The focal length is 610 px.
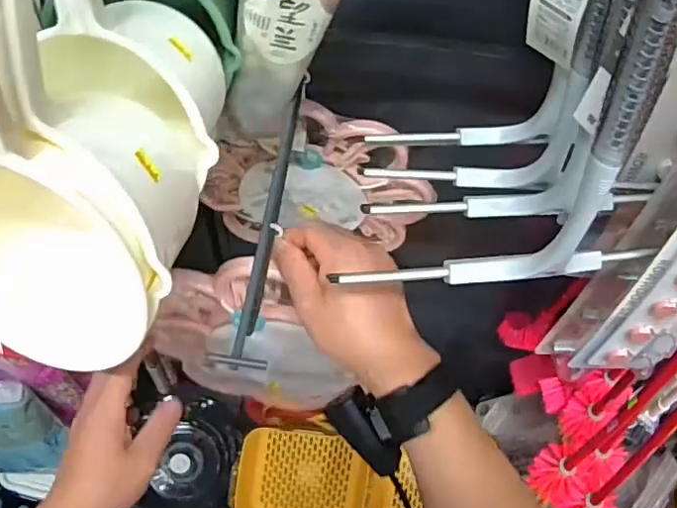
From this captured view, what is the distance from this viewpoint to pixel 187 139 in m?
0.378

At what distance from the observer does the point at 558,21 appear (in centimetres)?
30.4

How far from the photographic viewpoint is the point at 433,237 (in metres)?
1.006

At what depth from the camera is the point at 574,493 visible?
78.8cm

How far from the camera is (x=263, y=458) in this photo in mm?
1109

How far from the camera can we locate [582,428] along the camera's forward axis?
2.764 feet

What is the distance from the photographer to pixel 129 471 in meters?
0.417

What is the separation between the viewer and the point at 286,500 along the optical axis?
110.5 centimetres

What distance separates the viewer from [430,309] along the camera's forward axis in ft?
3.828
